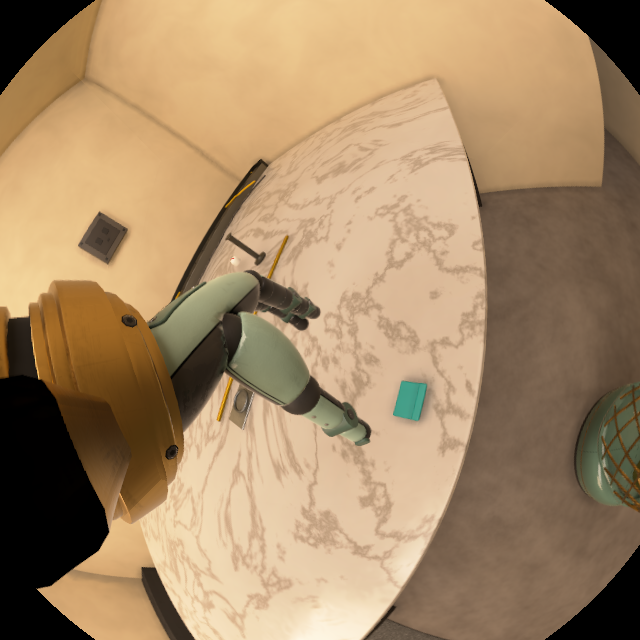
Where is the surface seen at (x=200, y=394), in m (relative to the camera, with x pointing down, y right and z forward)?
(0.021, -0.033, 0.057)

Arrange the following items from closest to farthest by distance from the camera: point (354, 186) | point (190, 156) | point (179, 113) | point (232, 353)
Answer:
point (232, 353)
point (354, 186)
point (179, 113)
point (190, 156)

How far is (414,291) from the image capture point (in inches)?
11.23

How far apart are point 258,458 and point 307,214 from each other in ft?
1.855

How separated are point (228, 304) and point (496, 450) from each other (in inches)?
38.44

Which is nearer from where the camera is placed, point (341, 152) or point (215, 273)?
point (341, 152)

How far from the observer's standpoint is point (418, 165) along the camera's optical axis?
379 millimetres

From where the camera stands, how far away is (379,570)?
148 mm

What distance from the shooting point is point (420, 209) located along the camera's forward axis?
332 mm

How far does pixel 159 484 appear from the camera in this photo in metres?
0.032

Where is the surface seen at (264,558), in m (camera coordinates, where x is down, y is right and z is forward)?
(0.382, -0.089, 0.231)

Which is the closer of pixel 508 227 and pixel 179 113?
pixel 508 227

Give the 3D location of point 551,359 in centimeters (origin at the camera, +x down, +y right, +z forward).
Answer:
(14.9, 87.5, 57.4)

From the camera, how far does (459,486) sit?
0.618 metres

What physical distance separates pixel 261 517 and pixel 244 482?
7.4 cm

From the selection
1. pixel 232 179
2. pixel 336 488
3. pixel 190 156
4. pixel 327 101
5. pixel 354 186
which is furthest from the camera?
pixel 232 179

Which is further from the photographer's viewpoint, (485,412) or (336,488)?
(485,412)

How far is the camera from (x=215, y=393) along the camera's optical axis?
0.507 m

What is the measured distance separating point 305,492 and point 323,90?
146.0cm

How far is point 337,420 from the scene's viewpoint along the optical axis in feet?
0.328

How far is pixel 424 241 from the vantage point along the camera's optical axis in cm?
30.4

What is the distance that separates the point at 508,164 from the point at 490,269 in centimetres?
64.0

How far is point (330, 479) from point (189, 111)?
190.1cm
